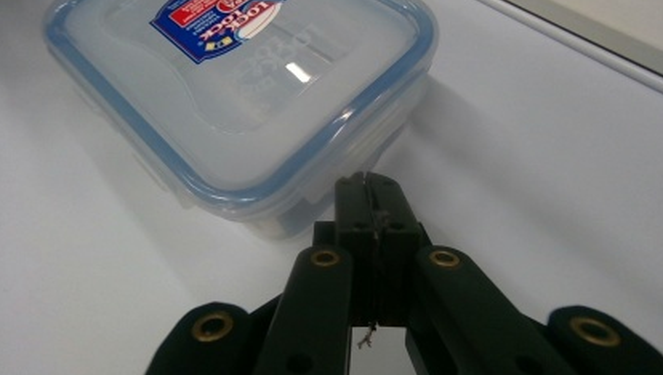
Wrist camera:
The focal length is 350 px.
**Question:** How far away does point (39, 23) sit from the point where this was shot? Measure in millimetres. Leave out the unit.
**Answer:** 205

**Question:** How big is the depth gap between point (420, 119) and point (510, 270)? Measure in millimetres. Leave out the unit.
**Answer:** 30

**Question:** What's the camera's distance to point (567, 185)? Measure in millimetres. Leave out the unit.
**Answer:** 129

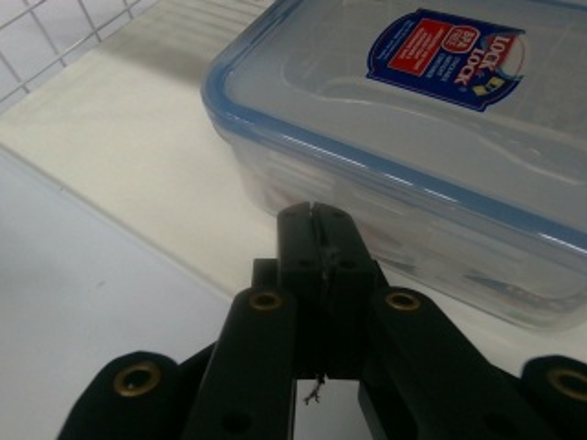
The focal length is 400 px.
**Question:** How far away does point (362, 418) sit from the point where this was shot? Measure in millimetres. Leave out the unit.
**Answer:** 119

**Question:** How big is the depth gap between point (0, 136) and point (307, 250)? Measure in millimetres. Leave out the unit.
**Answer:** 97

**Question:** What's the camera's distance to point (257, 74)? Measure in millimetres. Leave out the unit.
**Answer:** 115

